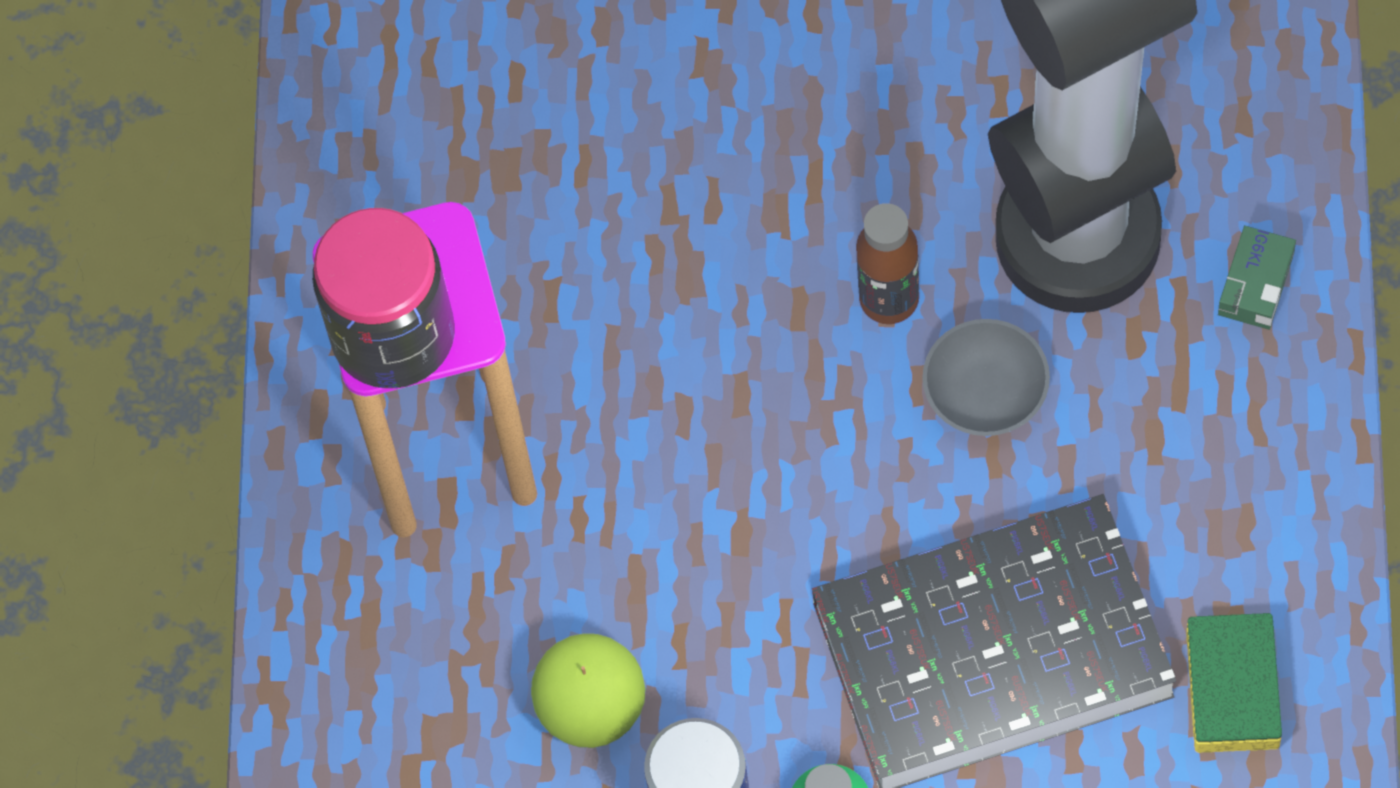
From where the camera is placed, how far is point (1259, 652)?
3314mm

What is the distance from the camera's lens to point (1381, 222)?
168.19 inches

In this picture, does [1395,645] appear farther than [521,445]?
Yes

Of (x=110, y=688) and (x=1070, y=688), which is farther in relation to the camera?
(x=110, y=688)

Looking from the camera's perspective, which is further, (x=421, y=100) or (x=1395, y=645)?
(x=1395, y=645)

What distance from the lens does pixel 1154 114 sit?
10.834 ft

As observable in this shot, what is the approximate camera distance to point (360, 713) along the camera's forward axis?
11.029 ft

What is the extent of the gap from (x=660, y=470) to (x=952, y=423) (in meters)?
0.20

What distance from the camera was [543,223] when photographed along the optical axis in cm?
349.6

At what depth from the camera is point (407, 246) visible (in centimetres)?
307.7

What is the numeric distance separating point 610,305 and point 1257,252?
0.45 metres

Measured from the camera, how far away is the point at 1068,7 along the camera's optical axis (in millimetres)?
3059

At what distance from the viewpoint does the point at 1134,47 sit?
3.09 metres

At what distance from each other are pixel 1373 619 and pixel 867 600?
13.56 inches

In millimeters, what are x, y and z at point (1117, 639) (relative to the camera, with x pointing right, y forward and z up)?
(281, 3318, -165)

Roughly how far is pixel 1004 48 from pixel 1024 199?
0.22 meters

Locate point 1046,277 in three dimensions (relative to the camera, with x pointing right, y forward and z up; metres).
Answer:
(0.240, 3.421, 0.081)
